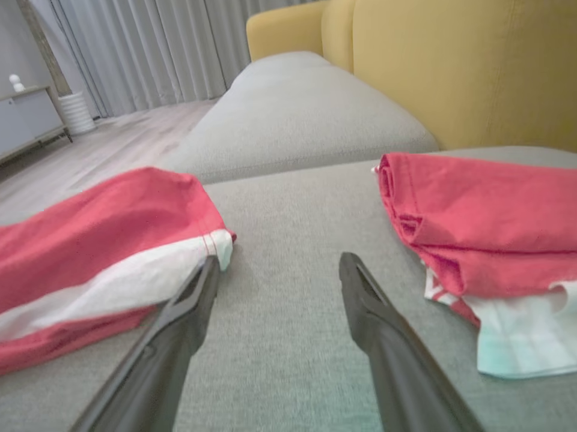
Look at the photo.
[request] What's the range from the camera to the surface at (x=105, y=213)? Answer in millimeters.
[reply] 193 mm.
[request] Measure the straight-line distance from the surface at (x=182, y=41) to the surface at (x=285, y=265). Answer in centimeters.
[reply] 366 cm.
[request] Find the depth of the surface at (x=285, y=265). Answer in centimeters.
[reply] 21 cm.
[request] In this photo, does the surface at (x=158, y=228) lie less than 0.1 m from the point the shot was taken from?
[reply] No.
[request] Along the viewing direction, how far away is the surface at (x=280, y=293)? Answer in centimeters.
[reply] 19 cm.
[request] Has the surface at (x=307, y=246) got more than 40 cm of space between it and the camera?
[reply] No.
